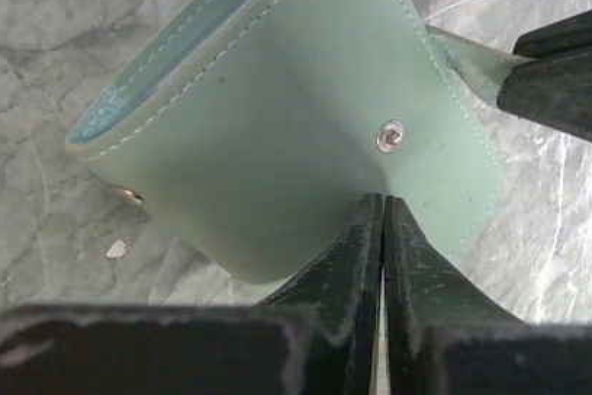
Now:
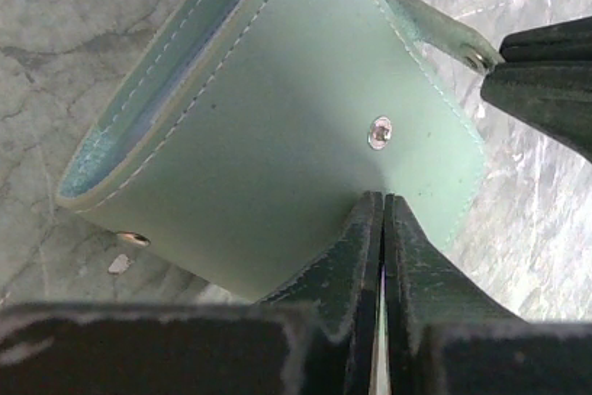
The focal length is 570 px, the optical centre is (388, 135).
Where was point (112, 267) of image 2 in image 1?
[110, 253]
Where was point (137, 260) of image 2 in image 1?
[134, 245]
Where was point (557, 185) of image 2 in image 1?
[586, 168]
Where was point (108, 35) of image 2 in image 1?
[94, 31]
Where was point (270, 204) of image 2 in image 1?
[257, 193]
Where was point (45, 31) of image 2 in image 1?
[32, 29]
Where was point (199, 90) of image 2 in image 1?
moved
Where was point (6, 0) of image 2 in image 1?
out of view
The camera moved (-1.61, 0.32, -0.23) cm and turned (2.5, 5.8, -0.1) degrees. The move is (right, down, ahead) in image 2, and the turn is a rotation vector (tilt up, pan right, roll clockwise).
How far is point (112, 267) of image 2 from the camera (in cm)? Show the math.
Same point in image 1: (110, 253)
Lens distortion: small
With the camera's turn undone = (110, 253) rotated by (-2.5, -5.8, 0.1) degrees = (31, 286)
Parallax in x = 31 - 112 = -81 px
Pixels from centre = 31 - 388 = -357 px
Depth = (focal length × move right - pixels from centre × move ahead) / parallax = (570 × (-1.61) - (-357) × (-0.23)) / (-81) = (-917.7 - 82.11) / (-81) = -999.81 / (-81) = 12.3 cm
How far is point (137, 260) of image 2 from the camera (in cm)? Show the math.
Same point in image 1: (134, 245)
Lens distortion: small
With the camera's turn undone = (134, 245) rotated by (-2.5, -5.8, 0.1) degrees = (58, 277)
Parallax in x = 58 - 137 = -79 px
Pixels from centre = 58 - 388 = -330 px
Depth = (focal length × move right - pixels from centre × move ahead) / parallax = (570 × (-1.61) - (-330) × (-0.23)) / (-79) = (-917.7 - 75.9) / (-79) = -993.6 / (-79) = 12.6 cm
